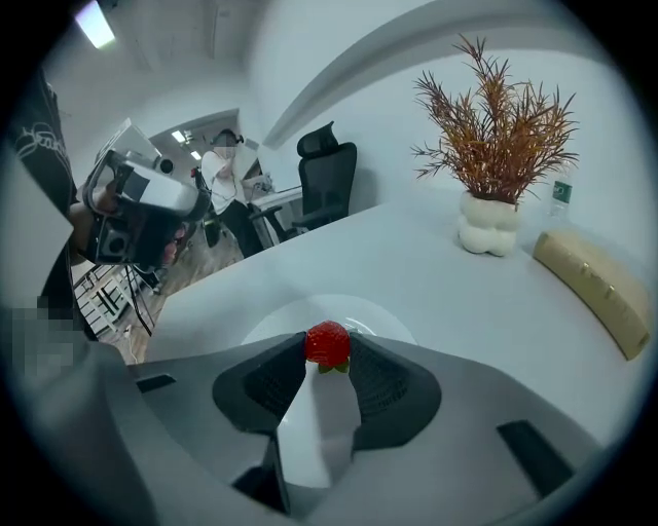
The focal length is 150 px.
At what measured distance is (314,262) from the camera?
25.1cm

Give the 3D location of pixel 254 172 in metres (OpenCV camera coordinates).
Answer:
(-1.678, -2.001, 3.067)

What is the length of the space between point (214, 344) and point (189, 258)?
3378 millimetres

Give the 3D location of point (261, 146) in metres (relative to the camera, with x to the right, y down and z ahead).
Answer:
(-0.992, -1.694, 1.909)

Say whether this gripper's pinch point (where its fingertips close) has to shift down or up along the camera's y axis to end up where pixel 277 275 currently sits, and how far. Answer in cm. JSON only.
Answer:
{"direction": "up", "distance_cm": 2.7}

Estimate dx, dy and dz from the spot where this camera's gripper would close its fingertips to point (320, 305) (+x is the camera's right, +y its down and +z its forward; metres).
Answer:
(-0.001, -0.006, 0.047)

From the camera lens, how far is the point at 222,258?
2.361 meters

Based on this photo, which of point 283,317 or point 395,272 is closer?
point 283,317

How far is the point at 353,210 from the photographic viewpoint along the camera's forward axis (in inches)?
45.90

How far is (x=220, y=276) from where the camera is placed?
0.897 feet

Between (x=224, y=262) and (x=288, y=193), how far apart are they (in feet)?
5.476

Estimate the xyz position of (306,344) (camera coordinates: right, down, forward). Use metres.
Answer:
(-0.015, 0.061, 0.102)

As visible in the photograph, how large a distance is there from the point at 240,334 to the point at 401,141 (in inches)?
36.60

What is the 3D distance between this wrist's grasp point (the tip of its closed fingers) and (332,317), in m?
0.036

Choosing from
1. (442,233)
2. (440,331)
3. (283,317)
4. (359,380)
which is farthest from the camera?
(442,233)

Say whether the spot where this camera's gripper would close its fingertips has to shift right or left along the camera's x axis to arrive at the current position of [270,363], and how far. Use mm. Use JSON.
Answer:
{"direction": "left", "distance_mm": 21}

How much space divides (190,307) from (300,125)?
1676 mm

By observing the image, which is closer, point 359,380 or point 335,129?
point 359,380

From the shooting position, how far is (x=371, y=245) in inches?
10.39

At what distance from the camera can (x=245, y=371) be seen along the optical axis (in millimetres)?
51

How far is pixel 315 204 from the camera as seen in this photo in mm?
1066

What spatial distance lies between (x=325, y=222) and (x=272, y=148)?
210.2 centimetres

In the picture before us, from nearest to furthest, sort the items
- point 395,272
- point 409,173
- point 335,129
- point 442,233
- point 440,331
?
point 440,331
point 395,272
point 442,233
point 409,173
point 335,129

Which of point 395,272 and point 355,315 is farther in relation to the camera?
point 395,272

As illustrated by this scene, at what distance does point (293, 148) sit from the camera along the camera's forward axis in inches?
58.62

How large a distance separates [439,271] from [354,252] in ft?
0.429

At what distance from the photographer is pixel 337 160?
0.813 meters
